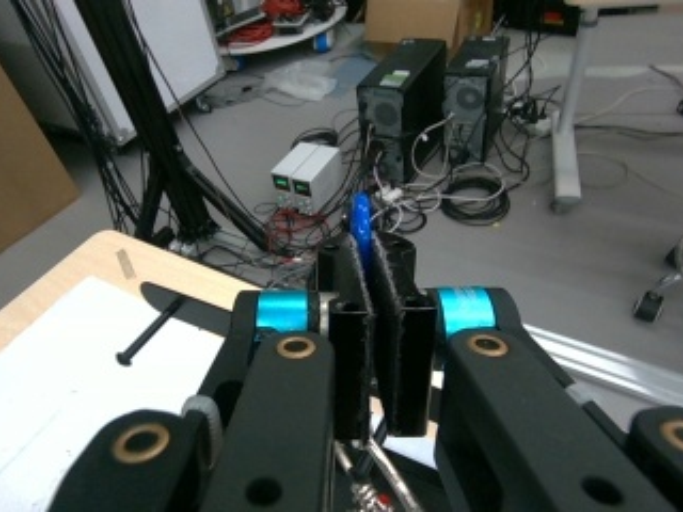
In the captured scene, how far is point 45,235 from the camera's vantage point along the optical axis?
174.6 cm

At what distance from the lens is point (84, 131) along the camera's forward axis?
3.618ft

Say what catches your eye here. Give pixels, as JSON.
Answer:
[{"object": "small blue tag", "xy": [357, 227]}]

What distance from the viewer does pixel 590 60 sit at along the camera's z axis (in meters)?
2.11

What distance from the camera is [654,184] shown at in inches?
58.89

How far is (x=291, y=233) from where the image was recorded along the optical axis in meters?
1.52

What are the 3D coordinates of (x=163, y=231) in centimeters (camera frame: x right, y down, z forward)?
(-62.3, -8.6, 157.9)

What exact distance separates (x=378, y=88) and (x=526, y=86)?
0.88 meters

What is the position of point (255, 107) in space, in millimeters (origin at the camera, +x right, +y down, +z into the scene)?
(-428, -731, 2258)

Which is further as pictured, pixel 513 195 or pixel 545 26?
pixel 545 26

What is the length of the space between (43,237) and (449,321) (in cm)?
203.9

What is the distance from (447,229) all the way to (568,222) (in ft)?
1.16

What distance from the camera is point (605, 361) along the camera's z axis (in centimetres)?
105.5

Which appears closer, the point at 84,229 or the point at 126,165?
the point at 84,229

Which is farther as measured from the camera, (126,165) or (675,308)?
(126,165)

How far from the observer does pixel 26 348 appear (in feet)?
1.58

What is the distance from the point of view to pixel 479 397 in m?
0.06

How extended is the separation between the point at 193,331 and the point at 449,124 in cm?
132.5
